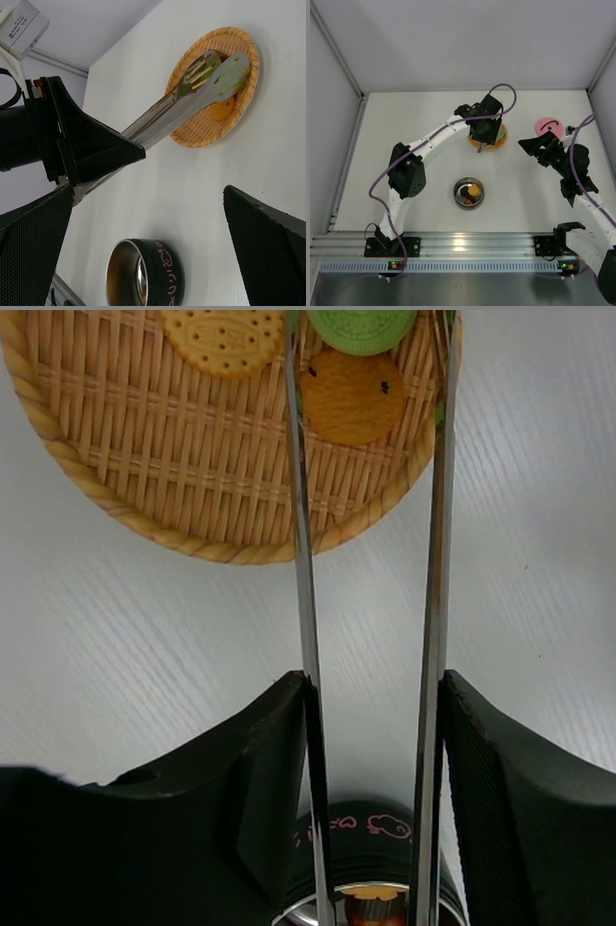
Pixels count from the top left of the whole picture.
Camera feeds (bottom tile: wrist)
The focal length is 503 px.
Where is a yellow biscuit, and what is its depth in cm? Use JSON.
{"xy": [224, 336], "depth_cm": 19.6}
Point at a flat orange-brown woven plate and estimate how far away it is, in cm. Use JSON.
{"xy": [118, 438], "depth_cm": 20.9}
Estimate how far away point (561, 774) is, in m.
0.075
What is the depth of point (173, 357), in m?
0.206
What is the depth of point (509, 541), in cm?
26.0
